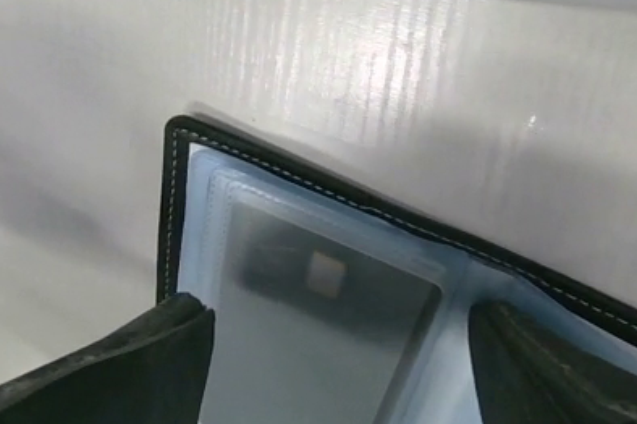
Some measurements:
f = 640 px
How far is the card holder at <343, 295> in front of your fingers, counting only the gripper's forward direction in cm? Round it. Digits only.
1

